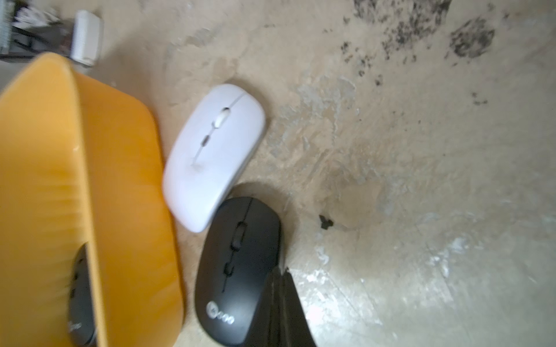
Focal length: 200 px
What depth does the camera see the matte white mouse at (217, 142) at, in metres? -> approximately 0.134 metres
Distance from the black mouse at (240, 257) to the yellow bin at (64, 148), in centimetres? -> approximately 24.6 centimetres
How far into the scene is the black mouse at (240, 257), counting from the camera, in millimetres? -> approximately 125 millimetres
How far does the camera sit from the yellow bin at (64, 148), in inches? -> approximately 8.6 inches
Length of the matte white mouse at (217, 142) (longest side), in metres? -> approximately 0.105 metres
